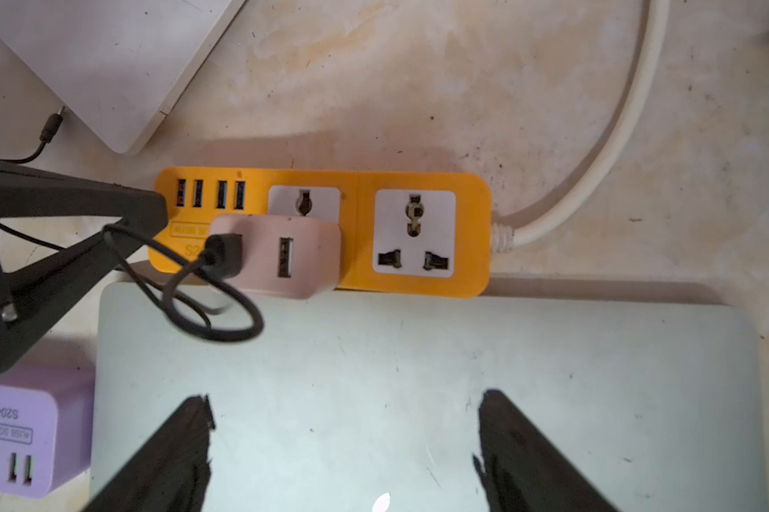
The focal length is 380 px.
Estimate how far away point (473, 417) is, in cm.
16.6
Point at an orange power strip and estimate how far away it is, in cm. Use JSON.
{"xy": [472, 229], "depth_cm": 15.7}
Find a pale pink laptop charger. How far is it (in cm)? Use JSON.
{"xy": [281, 255], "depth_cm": 12.7}
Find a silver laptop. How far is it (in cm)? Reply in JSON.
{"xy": [439, 347], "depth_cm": 17.1}
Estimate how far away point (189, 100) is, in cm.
22.4
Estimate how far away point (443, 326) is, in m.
0.17
